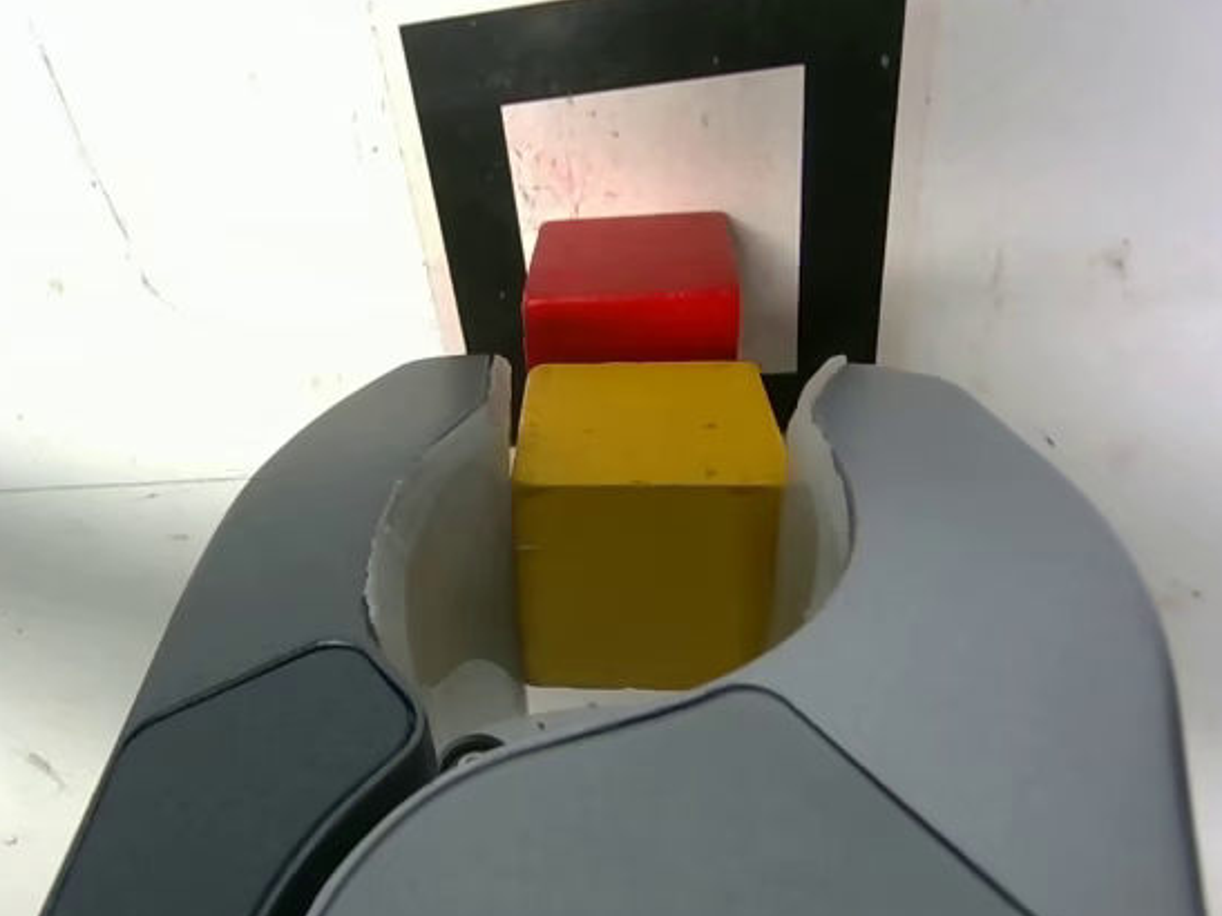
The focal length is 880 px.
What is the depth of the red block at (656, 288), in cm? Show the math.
Physical size ~ 4.0 cm
Edges: (524, 293), (740, 285)
Apparent size = sqrt((740 - 524)**2 + (293 - 285)**2) = 216 px
Distance from the camera = focal length * physical size / apparent size = 880 * 4.0 / 216 = 16.3 cm
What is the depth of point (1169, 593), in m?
0.235
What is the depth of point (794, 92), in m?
0.175
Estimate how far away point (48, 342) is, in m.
0.232
